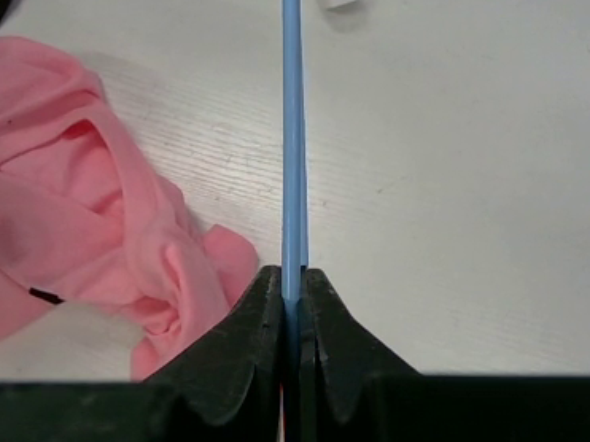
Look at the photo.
Input: The surface at (x=454, y=234) vs the surface at (x=124, y=288): is the first one nearer the camera? Return a boolean.
Output: False
Input: Tell me the distance from the viewpoint to the surface at (x=503, y=185). (Unit: cm) Roughly is fine.
Output: 40 centimeters.
Input: Let me know how far beyond the surface at (x=11, y=277) the surface at (x=218, y=64) sits along the viewing direction. (Unit: cm) Roughly is fine.
Output: 8 centimeters.
Input: how far away is the surface at (x=135, y=347) from the camera in this shot
(Unit: cm) Roughly is fine.
Output: 39 centimeters.
